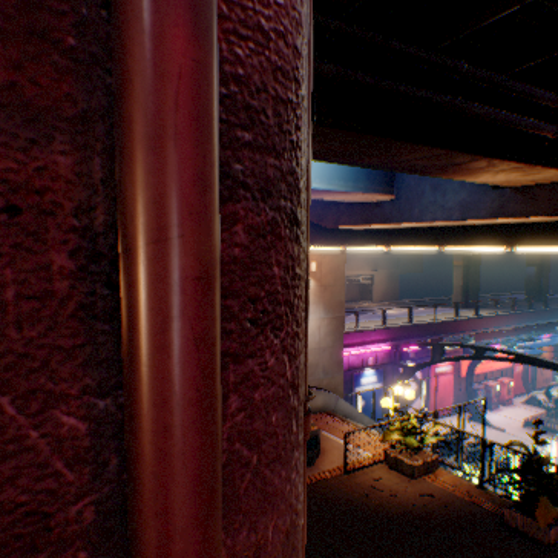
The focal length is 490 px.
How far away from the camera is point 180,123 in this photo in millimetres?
874

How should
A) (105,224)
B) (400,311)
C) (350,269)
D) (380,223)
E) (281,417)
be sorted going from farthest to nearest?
1. (350,269)
2. (400,311)
3. (380,223)
4. (281,417)
5. (105,224)

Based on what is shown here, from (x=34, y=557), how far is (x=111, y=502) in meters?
0.18

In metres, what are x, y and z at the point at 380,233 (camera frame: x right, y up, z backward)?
(3.63, 1.54, -17.44)

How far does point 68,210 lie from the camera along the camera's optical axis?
104 centimetres

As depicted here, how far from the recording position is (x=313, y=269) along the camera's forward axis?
73.7ft

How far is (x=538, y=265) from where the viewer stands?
5859 cm

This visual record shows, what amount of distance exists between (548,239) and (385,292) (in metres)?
48.5

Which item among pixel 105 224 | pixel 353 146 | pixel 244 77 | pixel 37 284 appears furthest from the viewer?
pixel 353 146

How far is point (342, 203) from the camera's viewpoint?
16939mm

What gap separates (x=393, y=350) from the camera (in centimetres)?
3225

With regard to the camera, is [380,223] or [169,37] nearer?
[169,37]

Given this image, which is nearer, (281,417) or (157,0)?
(157,0)

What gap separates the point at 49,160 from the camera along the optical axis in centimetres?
102

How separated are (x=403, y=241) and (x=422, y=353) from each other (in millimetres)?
19409

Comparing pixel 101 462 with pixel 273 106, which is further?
pixel 273 106

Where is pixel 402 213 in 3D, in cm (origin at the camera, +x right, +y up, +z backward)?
(369, 189, -1467)

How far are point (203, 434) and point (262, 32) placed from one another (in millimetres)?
1015

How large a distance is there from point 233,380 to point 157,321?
0.46m

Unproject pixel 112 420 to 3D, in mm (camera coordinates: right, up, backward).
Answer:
(-378, -326, -1106)

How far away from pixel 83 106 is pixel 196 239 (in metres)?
0.41

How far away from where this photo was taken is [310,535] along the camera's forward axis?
397 inches

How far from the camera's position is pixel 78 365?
1.06 m
